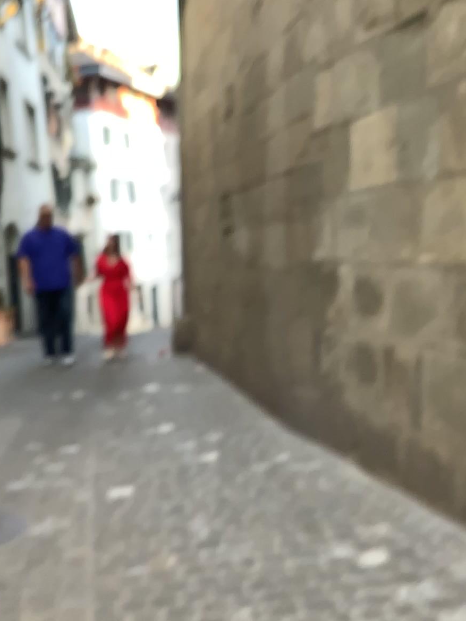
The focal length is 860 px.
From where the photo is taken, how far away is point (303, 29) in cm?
490

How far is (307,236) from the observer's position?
16.0 ft

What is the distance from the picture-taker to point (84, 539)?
3562 mm

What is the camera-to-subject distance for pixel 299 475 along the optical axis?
4.24 m

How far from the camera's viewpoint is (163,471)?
4.55 m

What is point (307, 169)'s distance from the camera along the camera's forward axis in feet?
16.0

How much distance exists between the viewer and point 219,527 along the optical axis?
3585 millimetres

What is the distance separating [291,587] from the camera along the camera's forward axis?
2.93 meters

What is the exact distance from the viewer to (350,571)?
3.03 metres

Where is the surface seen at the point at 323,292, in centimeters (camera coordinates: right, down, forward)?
(48, -10, 466)
